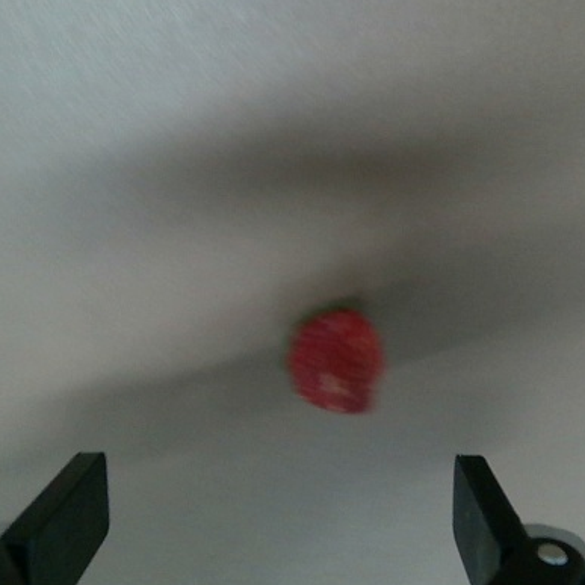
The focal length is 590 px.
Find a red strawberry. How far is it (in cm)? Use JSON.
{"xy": [336, 360], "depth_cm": 17.1}
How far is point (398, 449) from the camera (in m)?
0.21
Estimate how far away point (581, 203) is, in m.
0.19
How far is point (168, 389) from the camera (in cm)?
19.2
